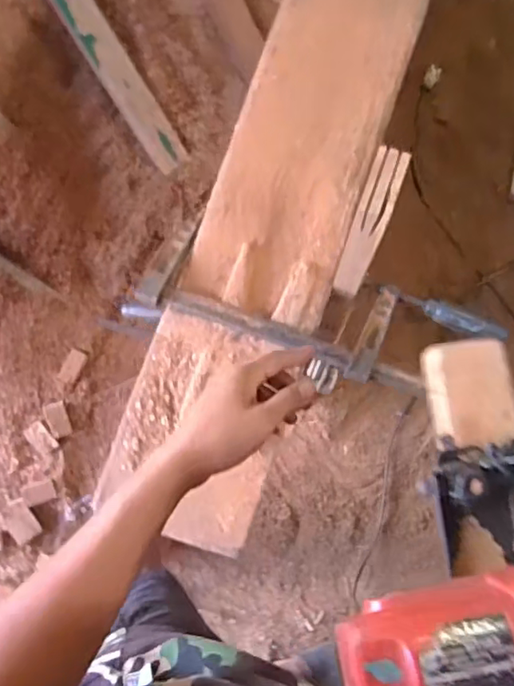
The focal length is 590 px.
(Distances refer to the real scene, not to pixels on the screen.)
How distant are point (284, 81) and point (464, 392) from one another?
1.908 feet

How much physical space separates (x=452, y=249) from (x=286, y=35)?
82.0 centimetres

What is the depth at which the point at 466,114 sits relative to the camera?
1.68 m

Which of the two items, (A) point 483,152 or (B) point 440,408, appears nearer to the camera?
(B) point 440,408

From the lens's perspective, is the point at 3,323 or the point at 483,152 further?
the point at 483,152

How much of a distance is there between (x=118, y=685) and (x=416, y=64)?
5.686 ft

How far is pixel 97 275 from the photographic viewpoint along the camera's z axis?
1.37 m

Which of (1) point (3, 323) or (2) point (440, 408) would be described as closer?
(2) point (440, 408)

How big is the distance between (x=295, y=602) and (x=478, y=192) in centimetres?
117.5

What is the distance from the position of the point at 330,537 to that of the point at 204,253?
2.652 feet

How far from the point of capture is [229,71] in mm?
1474

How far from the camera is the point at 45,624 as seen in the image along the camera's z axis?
0.38 metres

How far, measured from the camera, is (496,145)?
1.62m

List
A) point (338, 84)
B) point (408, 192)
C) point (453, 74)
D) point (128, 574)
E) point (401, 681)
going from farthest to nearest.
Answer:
point (453, 74)
point (408, 192)
point (338, 84)
point (128, 574)
point (401, 681)

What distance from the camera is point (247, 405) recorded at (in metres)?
0.48

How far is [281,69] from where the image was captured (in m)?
0.88

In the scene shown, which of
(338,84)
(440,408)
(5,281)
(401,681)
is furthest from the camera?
(5,281)

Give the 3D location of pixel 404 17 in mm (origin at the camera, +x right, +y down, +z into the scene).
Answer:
(215, -456, 905)

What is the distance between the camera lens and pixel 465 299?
1.54 metres

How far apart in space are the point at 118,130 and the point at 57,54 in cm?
17.5

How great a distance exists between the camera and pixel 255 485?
74.5 centimetres

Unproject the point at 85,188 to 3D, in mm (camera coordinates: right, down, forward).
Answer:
(-371, -323, 1379)

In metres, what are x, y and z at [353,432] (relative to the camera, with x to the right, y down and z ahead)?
(0.231, 0.219, 1.370)
